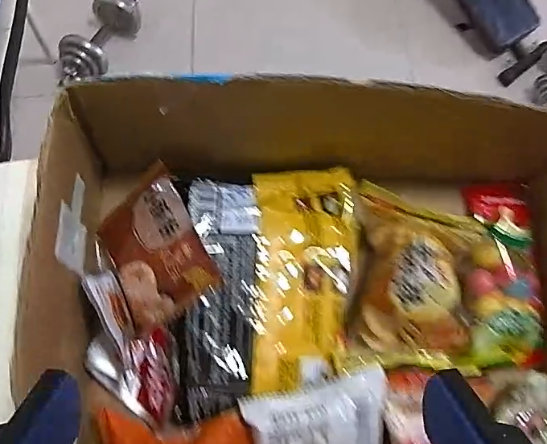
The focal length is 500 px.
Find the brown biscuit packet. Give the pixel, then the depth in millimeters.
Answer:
[161,249], 269 millimeters

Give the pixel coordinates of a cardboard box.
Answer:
[213,125]

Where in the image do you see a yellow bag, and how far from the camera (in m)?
[302,286], 0.278 m

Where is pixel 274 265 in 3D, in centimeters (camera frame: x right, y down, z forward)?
(0.1, 2.4, 27.8)

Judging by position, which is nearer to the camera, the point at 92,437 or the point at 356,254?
the point at 92,437

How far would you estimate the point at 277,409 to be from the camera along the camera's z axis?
0.832 ft

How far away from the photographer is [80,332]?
0.257m

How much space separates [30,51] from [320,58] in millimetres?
759

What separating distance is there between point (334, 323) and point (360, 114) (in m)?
0.118

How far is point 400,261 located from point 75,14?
125.4cm

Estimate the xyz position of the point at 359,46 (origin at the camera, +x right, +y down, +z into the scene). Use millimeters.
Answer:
(235, -477, 1273)

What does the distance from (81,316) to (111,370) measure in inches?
1.38

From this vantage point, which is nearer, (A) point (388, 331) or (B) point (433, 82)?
(A) point (388, 331)

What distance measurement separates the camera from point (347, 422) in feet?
0.838

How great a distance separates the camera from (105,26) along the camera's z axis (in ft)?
3.777

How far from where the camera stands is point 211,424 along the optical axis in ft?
0.828

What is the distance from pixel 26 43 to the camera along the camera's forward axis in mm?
1122

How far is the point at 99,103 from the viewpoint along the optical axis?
9.41 inches

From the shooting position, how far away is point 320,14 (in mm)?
1292

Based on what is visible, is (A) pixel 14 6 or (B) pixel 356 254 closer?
(B) pixel 356 254
